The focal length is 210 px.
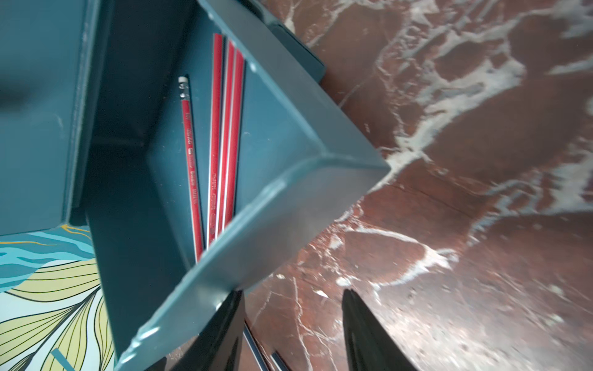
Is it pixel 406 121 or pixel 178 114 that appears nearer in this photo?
pixel 406 121

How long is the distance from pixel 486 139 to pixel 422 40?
0.07 meters

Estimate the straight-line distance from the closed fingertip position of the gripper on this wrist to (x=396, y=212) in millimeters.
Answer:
103

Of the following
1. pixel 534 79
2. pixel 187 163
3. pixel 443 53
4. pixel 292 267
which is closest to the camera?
pixel 534 79

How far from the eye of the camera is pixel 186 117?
0.17m

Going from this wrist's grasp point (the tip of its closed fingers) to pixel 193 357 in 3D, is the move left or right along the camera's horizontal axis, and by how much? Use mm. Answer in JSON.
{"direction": "left", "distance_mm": 29}

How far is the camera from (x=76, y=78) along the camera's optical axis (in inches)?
3.84

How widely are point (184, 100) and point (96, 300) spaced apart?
0.56m

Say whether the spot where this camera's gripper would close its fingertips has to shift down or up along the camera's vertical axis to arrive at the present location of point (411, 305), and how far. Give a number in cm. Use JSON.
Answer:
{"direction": "down", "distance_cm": 3.2}

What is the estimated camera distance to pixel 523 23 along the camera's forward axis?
0.379 feet

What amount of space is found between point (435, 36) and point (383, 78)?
0.04 m

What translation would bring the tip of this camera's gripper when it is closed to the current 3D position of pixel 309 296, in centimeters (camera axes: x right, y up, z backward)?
(1.7, -5.3, -10.9)

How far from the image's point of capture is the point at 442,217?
139mm

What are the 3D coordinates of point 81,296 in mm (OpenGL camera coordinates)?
(-458, -231, -455)

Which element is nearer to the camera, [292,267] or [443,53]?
[443,53]

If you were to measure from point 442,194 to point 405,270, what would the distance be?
0.185 ft

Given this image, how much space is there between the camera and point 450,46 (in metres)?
0.14

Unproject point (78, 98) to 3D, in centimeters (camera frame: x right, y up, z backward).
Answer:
(-11.2, 4.1, -10.9)

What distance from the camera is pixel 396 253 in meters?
0.16

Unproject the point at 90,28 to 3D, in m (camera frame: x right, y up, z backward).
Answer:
(-0.085, 0.061, -0.088)

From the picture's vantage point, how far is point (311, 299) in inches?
7.96

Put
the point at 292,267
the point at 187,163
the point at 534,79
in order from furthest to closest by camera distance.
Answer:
the point at 292,267
the point at 187,163
the point at 534,79

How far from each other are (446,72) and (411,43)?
0.03 meters

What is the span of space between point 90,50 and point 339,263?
202 mm

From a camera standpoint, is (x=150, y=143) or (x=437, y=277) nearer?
(x=437, y=277)

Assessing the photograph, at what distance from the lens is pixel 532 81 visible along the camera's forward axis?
0.373 feet

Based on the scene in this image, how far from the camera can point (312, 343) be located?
0.662 feet
